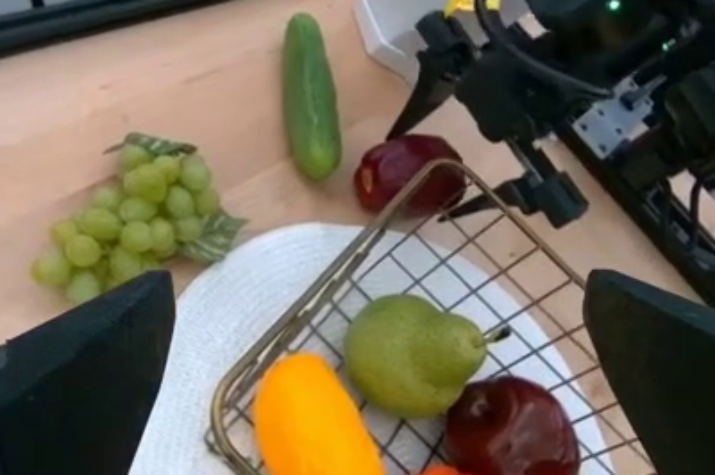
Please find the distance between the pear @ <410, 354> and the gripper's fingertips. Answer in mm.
249 millimetres
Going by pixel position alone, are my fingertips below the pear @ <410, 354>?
no
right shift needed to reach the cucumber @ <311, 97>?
no
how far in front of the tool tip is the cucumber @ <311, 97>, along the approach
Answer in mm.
364 millimetres
